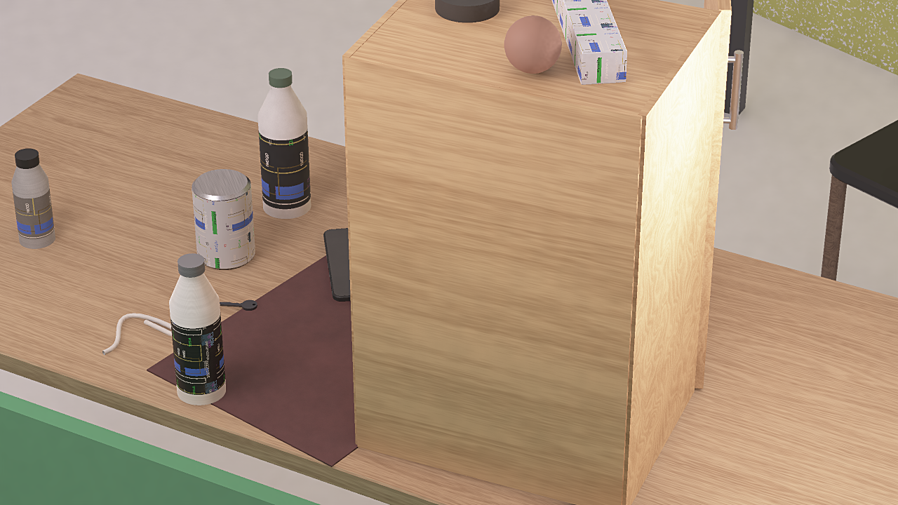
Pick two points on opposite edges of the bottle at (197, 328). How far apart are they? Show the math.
Actual size ≈ 5.5 cm
Edge pixels: (172, 331), (221, 327)
Size in the image = √((221 - 172)² + (331 - 327)²) = 49 px
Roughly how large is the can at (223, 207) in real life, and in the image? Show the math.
Actual size ≈ 12.8 cm
Edge pixels: (220, 169), (228, 269)
Size in the image = √((228 - 220)² + (269 - 169)²) = 100 px
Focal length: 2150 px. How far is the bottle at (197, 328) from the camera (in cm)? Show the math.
Distance from the camera = focal length × actual size / size in the image = 2150 × 5.5 / 49 = 241.3 cm
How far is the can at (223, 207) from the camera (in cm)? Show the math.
Distance from the camera = focal length × actual size / size in the image = 2150 × 12.8 / 100 = 275.2 cm
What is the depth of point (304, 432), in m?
2.438
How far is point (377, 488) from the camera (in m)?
2.371
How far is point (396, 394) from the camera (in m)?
2.352
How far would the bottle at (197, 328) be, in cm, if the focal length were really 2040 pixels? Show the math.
Distance from the camera = focal length × actual size / size in the image = 2040 × 5.5 / 49 = 229.0 cm
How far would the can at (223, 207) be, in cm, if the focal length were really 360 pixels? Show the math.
Distance from the camera = focal length × actual size / size in the image = 360 × 12.8 / 100 = 46.1 cm
